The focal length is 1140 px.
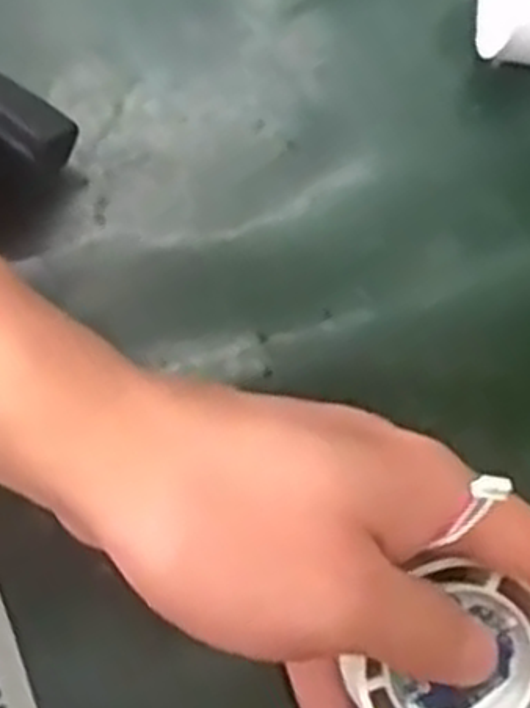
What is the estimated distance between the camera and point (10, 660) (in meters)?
0.314

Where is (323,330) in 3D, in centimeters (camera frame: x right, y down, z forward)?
(1.7, -0.7, 33.3)

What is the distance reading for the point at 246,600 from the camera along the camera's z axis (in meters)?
0.245

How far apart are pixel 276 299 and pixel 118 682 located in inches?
4.58

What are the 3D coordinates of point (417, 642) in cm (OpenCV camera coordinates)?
(3.5, 6.7, 26.9)

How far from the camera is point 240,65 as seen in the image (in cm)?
34.9

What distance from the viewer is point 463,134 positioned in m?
0.356

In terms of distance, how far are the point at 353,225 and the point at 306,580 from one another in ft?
0.428

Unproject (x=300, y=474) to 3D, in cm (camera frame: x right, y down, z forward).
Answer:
(0.7, 2.6, 24.5)

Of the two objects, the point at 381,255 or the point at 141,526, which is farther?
the point at 381,255

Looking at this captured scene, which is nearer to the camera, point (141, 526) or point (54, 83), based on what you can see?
point (141, 526)

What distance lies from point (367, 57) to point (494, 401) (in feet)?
0.370

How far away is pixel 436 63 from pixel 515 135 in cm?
3.3

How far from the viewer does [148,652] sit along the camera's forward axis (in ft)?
1.049

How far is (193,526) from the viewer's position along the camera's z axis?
0.240 meters

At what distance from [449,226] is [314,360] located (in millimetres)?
60

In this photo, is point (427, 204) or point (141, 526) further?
point (427, 204)

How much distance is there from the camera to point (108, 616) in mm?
318

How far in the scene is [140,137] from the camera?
34.2cm

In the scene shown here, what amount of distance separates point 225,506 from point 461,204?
15.1cm

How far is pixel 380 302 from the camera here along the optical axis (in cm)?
33.9
